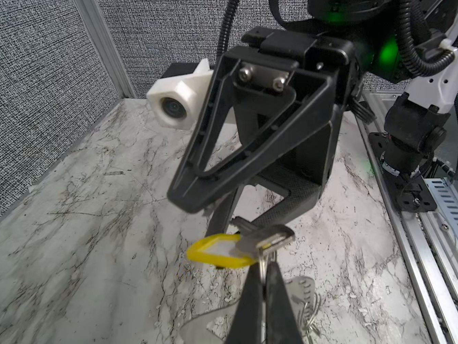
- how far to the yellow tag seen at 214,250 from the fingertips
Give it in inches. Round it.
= 1
